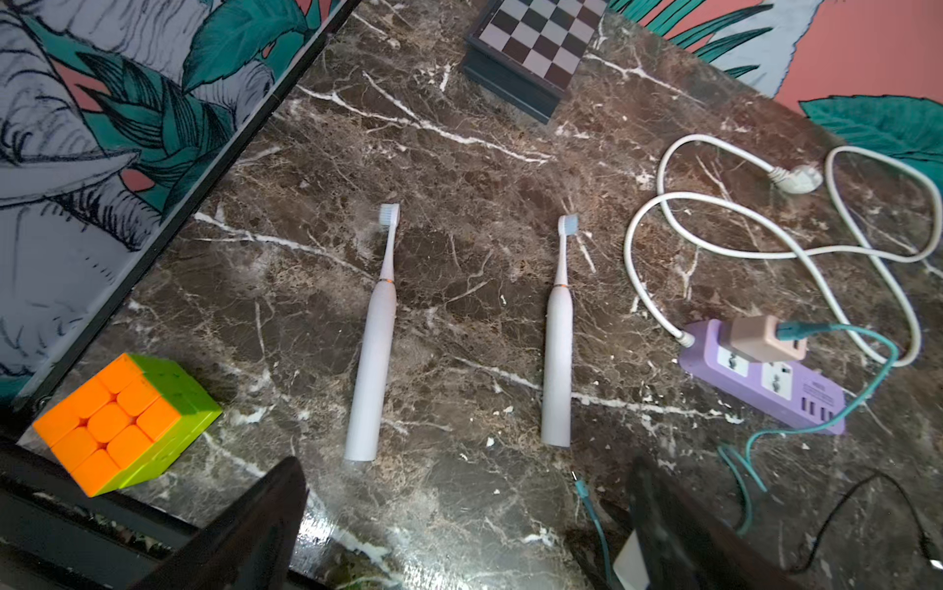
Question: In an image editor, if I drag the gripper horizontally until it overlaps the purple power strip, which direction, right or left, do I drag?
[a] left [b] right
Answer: b

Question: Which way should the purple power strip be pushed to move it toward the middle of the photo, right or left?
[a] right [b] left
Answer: b

